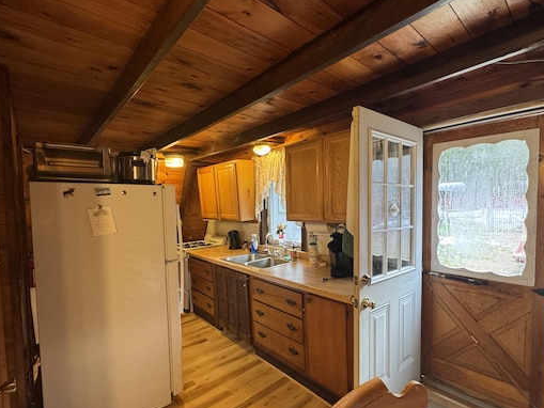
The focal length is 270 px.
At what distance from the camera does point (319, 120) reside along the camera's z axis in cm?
219

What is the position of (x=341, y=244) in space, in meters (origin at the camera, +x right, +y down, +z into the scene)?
(0.60, 0.35, 2.27)

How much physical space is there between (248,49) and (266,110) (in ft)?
2.94

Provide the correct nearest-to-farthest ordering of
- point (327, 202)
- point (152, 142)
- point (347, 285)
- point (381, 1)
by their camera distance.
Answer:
point (381, 1) < point (347, 285) < point (327, 202) < point (152, 142)

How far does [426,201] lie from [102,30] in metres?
2.22

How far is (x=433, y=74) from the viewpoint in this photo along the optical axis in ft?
4.76

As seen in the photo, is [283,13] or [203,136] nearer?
[283,13]

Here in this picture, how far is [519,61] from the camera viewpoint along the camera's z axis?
4.78ft

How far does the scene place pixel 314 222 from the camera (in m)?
2.85

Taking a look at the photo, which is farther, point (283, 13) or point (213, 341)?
point (213, 341)

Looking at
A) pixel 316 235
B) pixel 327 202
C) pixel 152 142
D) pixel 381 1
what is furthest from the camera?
pixel 152 142

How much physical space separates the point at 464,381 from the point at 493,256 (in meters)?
0.98

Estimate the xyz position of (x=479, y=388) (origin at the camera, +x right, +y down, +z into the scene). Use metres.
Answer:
(1.50, 1.34, 1.78)

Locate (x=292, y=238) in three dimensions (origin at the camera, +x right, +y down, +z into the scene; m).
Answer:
(0.27, 0.44, 3.32)

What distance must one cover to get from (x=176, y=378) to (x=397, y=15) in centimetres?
261

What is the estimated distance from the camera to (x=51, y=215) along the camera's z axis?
1674 mm

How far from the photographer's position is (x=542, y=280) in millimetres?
1523

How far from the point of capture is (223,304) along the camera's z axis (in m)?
3.08

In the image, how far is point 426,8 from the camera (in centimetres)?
95

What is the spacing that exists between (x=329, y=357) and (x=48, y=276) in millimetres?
1848

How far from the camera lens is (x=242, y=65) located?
1.65 m

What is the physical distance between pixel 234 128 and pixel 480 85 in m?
2.16

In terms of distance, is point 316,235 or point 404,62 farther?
point 316,235
